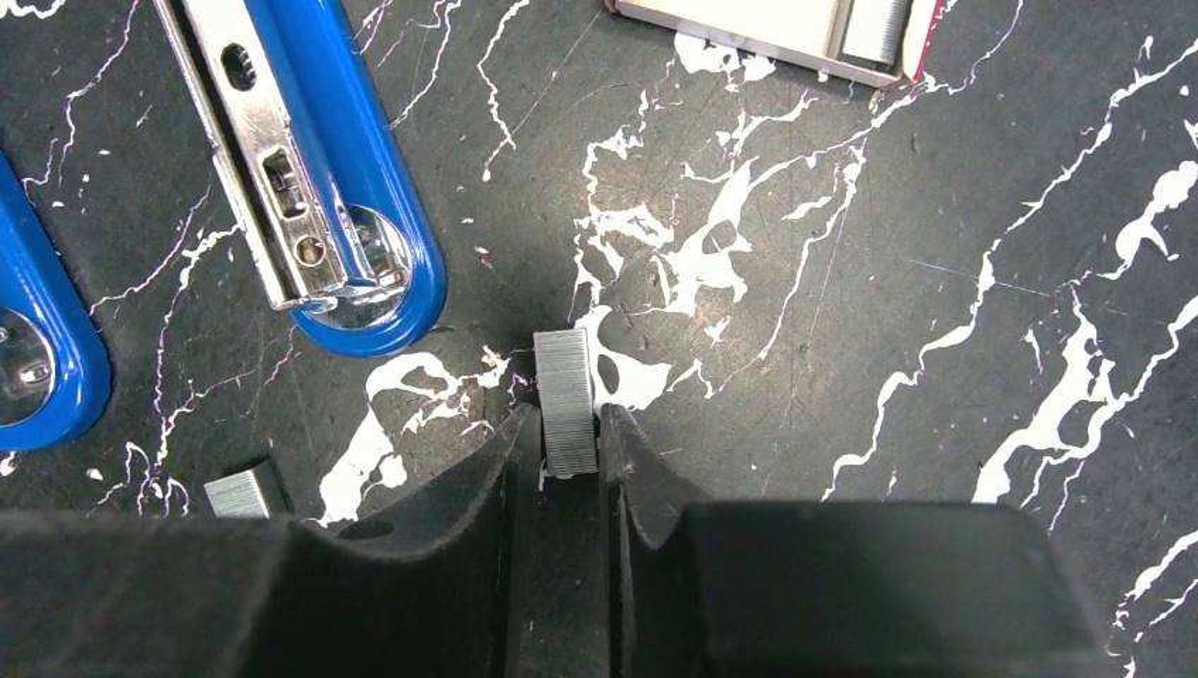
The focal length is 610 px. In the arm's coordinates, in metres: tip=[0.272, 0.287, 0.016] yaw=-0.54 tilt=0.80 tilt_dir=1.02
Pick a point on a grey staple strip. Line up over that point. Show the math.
Grey staple strip: at (562, 359)
Going straight down, the gripper lands at: (567, 417)
Gap right in the image ≈ -0.002 m
Gap up in the image ≈ 0.014 m
Image right, in the arm's axes = (cos(yaw), sin(yaw)) = (cos(-0.54), sin(-0.54)) = (0.858, -0.514)
Image up, in the arm's axes = (-sin(yaw), cos(yaw)) = (0.514, 0.858)
Move = gap right * image right + gap up * image up = -0.002 * (0.858, -0.514) + 0.014 * (0.514, 0.858) = (0.005, 0.013) m
Goal = tip + move = (0.272, 0.287) + (0.005, 0.013) = (0.277, 0.300) m
Length of the move = sqrt(0.005^2 + 0.013^2) = 0.014 m
Lined up before the move (within 0.02 m)? 0.014 < 0.02, so yes
